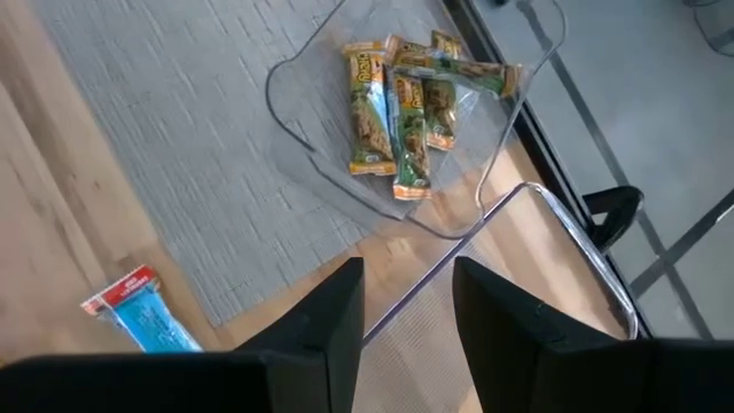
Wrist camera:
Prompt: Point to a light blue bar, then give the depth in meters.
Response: x=145, y=310, 0.25 m

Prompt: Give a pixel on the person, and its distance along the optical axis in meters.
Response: I don't see the person anywhere in the frame.

